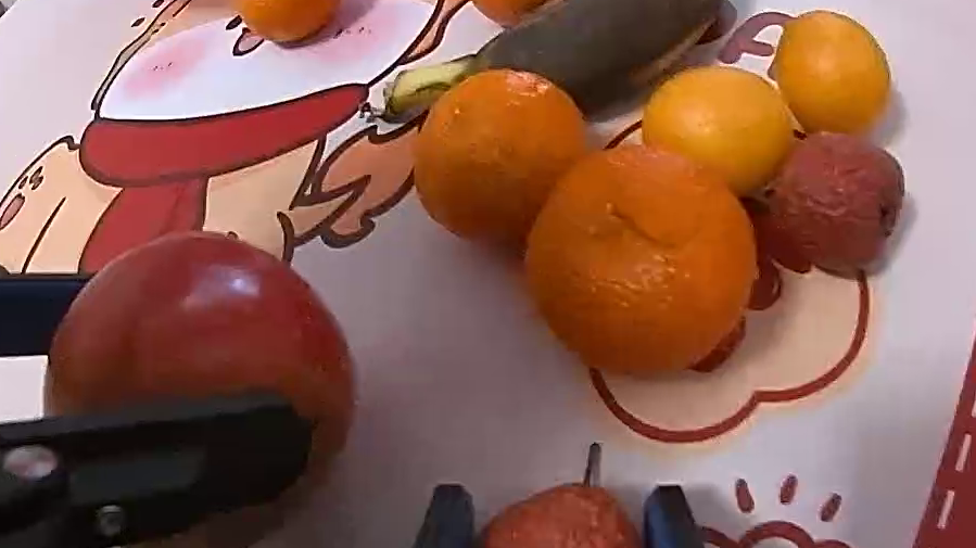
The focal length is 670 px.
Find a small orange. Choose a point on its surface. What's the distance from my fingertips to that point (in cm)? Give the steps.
Where the fingertips would meet: at (562, 514), depth ≈ 12.9 cm
Small orange: at (642, 247), depth ≈ 11.5 cm
Forward = object depth - fingertip depth = 11.5 - 12.9 = -1.4 cm
Right of the fingertips ≈ 1.4 cm
Down from the fingertips ≈ -5.1 cm
Straight-line distance = √(forward² + right² + down²) = √((-1.4)² + 1.4² + (-5.1)²) = 5.5 cm
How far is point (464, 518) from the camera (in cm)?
11.1
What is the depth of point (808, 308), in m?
0.143
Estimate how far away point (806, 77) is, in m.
0.148
